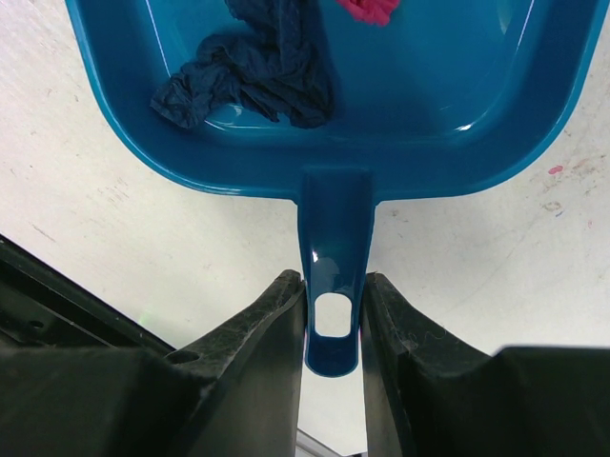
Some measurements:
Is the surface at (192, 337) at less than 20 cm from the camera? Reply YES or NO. NO
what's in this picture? It shows a blue dustpan with crumpled scraps in it, its handle between black gripper fingers above a pale surface.
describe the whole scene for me A blue dustpan lies over a pale, slightly marked surface, with its handle between two black gripper fingers. Inside the pan are a crumpled dark blue scrap and a pinkish-red one that is cut off by the top edge. Something dark with a straight edge is at the lower left.
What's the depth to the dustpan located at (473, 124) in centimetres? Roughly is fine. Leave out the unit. 12
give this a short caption Gripper at the handle of a blue dustpan
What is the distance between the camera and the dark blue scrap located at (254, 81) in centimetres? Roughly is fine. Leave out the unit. 12
